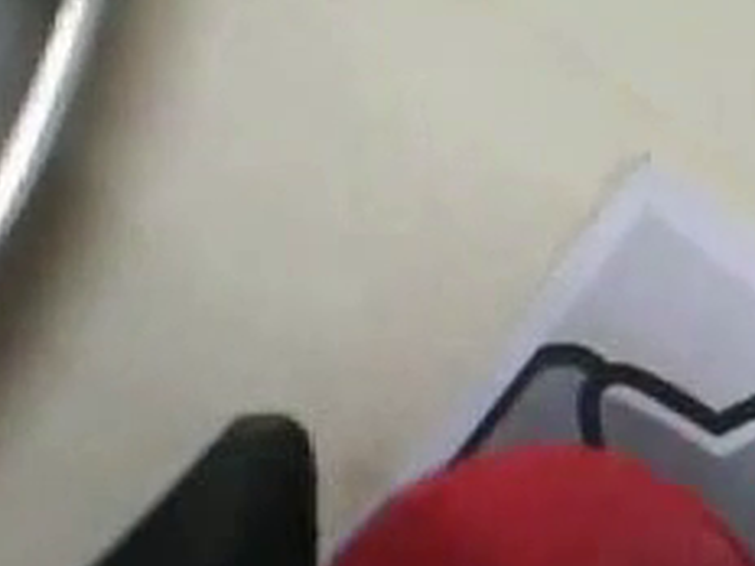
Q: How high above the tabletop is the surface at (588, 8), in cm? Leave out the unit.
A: 0.0
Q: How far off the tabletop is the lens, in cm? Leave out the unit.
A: 16.5
